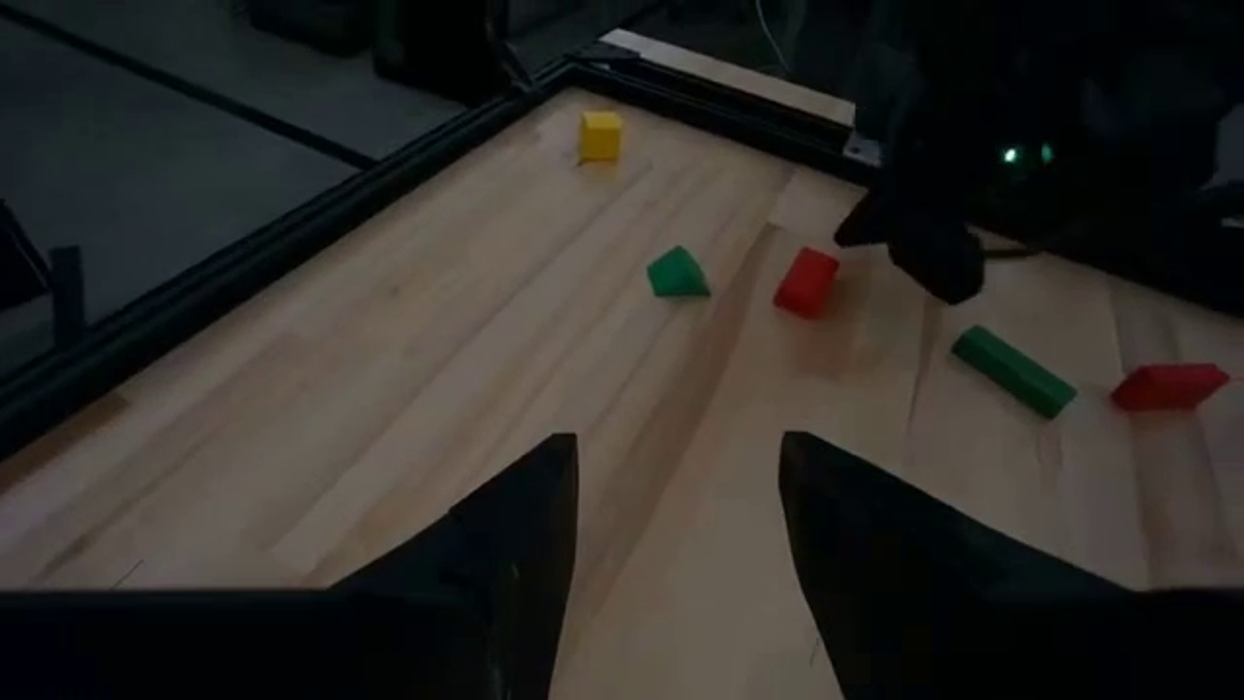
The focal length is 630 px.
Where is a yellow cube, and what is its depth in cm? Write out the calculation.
Position in the image: (603, 123)
Opposite edges: (600, 111), (600, 160)
Size in pixels = 160 − 111 = 49 px
Physical size ≈ 4.1 cm
Distance from the camera = focal length × physical size / size in pixels = 630 × 4.1 / 49 = 52.7 cm
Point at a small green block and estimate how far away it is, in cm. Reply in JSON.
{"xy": [982, 349], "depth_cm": 42.3}
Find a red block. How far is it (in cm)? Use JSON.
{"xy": [801, 294], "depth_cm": 43.6}
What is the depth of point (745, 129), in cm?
60.7
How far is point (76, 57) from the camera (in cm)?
223.0
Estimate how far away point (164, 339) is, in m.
0.340
